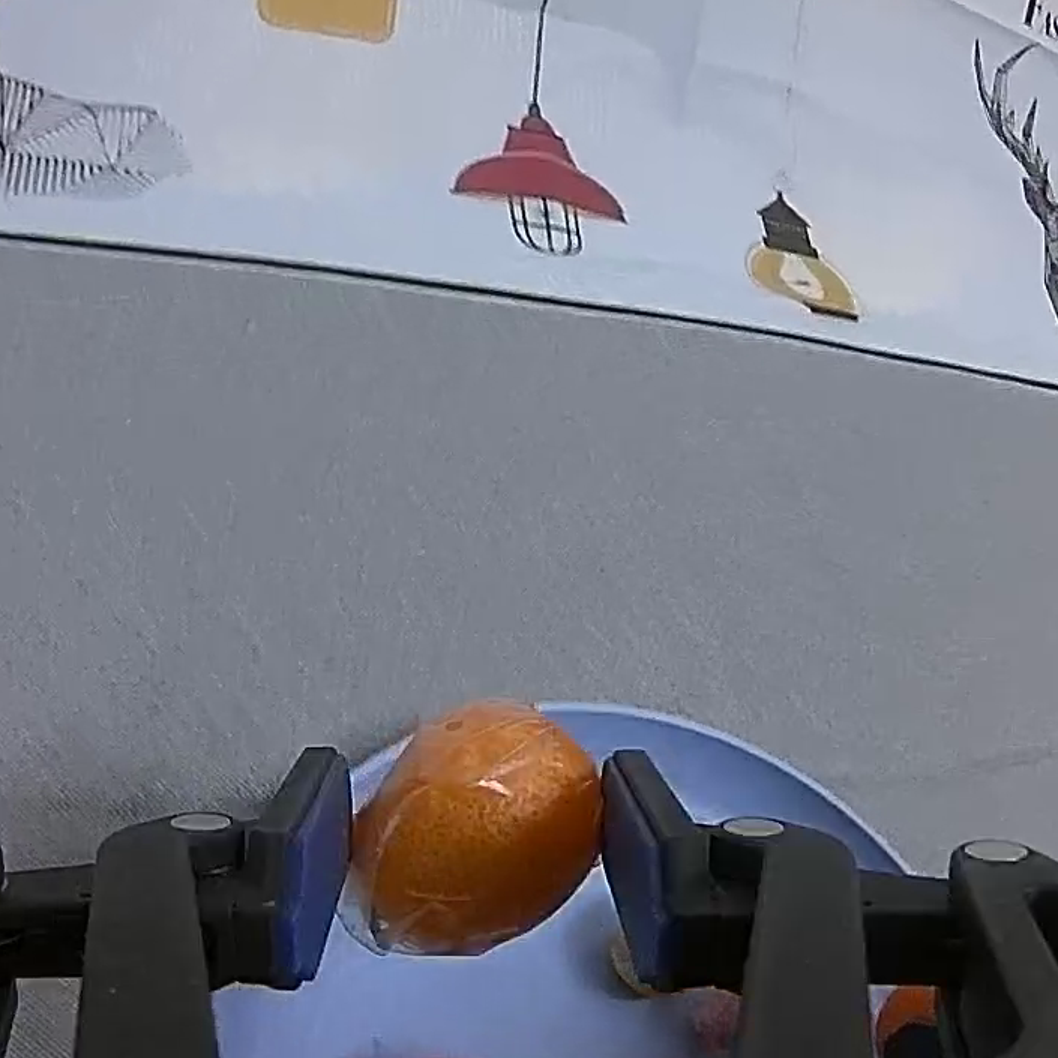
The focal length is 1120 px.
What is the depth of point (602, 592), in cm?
33.9
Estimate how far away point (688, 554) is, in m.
0.365
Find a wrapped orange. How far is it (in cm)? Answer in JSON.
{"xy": [479, 832], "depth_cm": 14.2}
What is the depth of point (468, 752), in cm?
14.8
